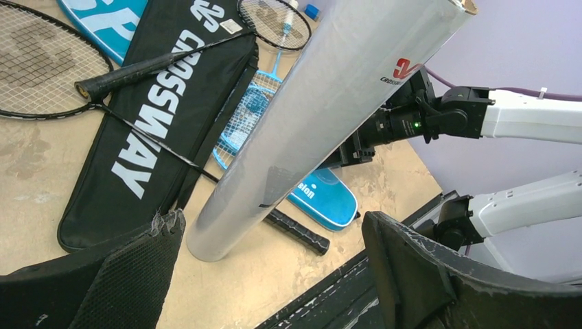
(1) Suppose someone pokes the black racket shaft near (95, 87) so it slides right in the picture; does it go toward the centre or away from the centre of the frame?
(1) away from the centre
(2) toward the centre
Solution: (2)
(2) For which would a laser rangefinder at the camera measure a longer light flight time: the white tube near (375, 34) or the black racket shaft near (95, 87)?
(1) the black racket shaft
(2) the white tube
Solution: (1)
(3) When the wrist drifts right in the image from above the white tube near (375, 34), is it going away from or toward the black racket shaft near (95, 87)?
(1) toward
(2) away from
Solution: (2)
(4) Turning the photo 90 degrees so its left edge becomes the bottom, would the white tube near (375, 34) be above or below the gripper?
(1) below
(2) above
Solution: (2)
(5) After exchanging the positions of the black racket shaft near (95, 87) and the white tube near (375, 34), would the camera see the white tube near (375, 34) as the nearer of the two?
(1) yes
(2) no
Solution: (2)
